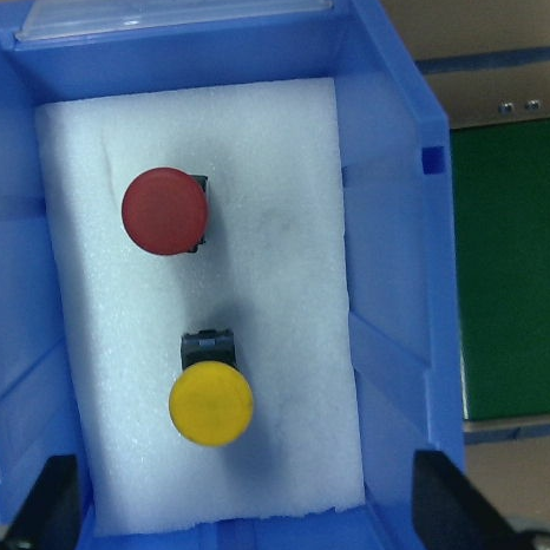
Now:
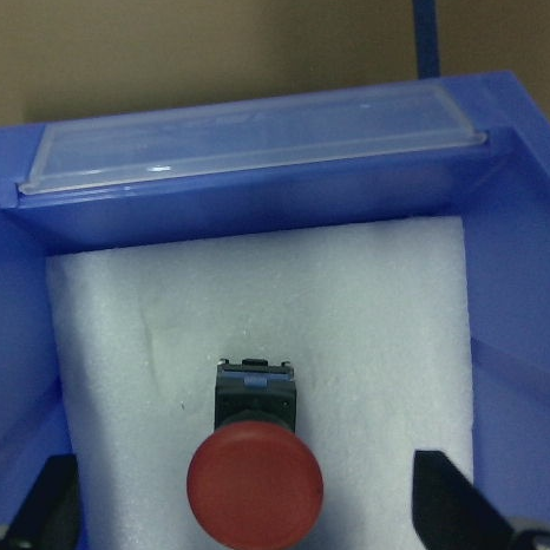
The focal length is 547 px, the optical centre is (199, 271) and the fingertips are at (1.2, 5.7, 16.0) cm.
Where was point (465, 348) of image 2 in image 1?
[337, 175]
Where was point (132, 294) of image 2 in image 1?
[96, 132]
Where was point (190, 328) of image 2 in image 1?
[138, 158]
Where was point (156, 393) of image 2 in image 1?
[114, 206]
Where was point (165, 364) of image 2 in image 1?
[121, 184]
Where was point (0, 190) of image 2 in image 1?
[2, 37]
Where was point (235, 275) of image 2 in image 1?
[171, 118]
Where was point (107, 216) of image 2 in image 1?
[78, 63]
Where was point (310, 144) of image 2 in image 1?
[218, 9]
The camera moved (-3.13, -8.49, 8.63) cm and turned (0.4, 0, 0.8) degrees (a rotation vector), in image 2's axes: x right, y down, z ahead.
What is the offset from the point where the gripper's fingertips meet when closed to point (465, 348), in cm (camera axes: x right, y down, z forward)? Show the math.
Same point in image 1: (337, 175)
Lens distortion: small
Corrected for the turn = (337, 175) rotated by (-0.4, 0, -0.8) degrees = (336, 177)
Disparity in y = 177 - 348 = -171 px
Pixels from centre = 177 - 271 = -94 px
Depth = (focal length · move down - pixels from centre · move ahead) / disparity = (547 · (-8.49) - (-94) · 8.63) / (-171) = (-4644.03 - (-811.22)) / (-171) = -3832.81 / (-171) = 22.4 cm
Right of the camera = (x - centre x) · depth / focal length = (465 - 199) · 22.4 / 547 = 10.9 cm
Down from the camera = (y - centre y) · depth / focal length = (348 - 271) · 22.4 / 547 = 3.2 cm
From the fingertips = (right, down, depth) - fingertips = (10.9, 3.2, 22.4) - (1.2, 5.7, 16.0) = (9.7, -2.5, 6.4) cm
If I closed now, would that point be between the fingertips? no
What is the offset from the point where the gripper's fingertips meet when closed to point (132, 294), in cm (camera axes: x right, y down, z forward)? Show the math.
Same point in image 1: (96, 132)
Lens distortion: small
Corrected for the turn = (96, 132) rotated by (-0.4, 0, -0.8) degrees = (94, 138)
Disparity in y = 138 - 294 = -156 px
Pixels from centre = 138 - 271 = -133 px
Depth = (focal length · move down - pixels from centre · move ahead) / disparity = (547 · (-8.49) - (-133) · 8.63) / (-156) = (-4644.03 - (-1147.79)) / (-156) = -3496.24 / (-156) = 22.4 cm
Right of the camera = (x - centre x) · depth / focal length = (132 - 199) · 22.4 / 547 = -2.7 cm
Down from the camera = (y - centre y) · depth / focal length = (294 - 271) · 22.4 / 547 = 0.9 cm
From the fingertips = (right, down, depth) - fingertips = (-2.7, 0.9, 22.4) - (1.2, 5.7, 16.0) = (-3.9, -4.8, 6.4) cm
If I closed now, would that point be between the fingertips? no
